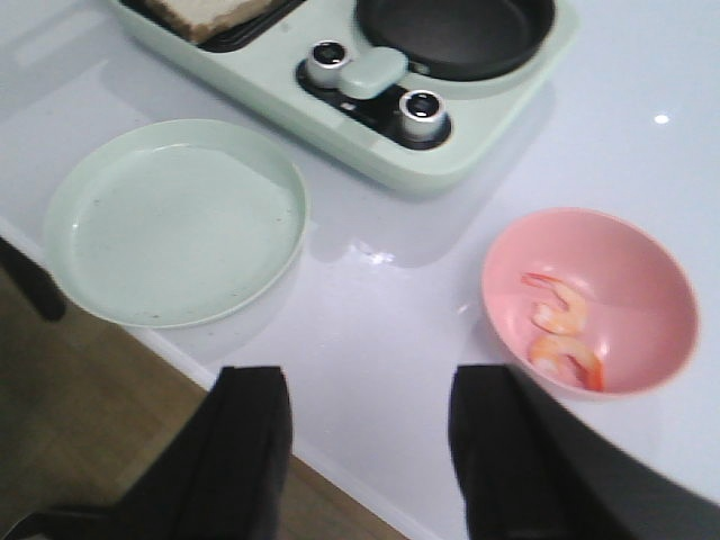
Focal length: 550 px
Question: Cutting the print down the middle and keeping only the right piece, would you still have most of the shrimp at x=551, y=349?
Answer: Yes.

Question: Which way should the camera pan to bring the shrimp at x=551, y=349 to the centre of the view, left or right?
Answer: Right.

